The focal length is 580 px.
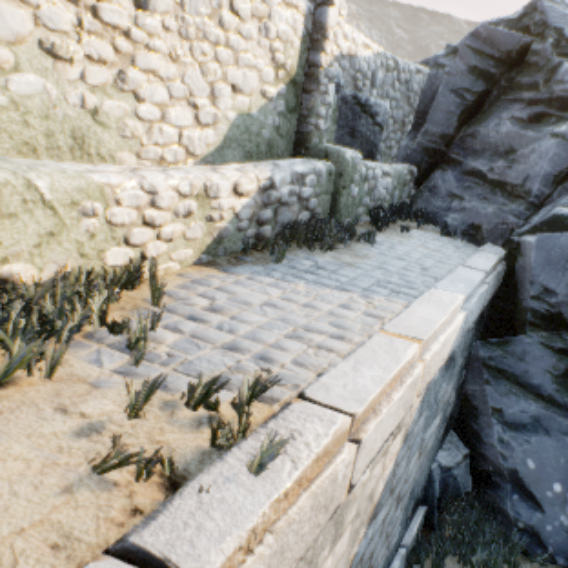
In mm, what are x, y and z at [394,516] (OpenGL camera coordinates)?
(1110, -2310, -5619)

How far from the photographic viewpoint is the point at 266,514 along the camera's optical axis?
2.46 metres

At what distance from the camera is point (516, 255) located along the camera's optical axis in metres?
8.45

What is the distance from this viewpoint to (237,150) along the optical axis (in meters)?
7.68

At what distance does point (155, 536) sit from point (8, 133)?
3751 millimetres

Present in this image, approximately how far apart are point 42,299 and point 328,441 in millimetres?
2298

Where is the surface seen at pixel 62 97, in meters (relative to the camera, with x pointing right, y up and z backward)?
(-1.74, 1.52, -5.30)

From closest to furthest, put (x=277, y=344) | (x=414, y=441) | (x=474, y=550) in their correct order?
(x=277, y=344) → (x=414, y=441) → (x=474, y=550)

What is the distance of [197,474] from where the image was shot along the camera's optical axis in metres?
2.85

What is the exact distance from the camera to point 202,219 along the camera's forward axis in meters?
5.95

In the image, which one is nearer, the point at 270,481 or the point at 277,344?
the point at 270,481

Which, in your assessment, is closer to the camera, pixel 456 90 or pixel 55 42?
pixel 55 42

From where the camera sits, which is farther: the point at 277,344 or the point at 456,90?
the point at 456,90

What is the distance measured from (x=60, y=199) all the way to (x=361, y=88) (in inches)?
291

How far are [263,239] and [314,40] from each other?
326cm

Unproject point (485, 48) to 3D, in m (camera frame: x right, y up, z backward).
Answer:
(3.95, 4.61, -10.96)

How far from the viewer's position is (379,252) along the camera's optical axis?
25.8 ft

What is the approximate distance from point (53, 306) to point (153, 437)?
145 cm

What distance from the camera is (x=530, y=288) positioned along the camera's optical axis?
25.1 ft

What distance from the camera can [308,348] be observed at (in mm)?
4417

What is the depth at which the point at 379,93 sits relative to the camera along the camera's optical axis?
11.3m

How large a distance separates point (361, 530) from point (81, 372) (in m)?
2.29

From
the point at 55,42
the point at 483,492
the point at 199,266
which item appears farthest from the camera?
the point at 483,492
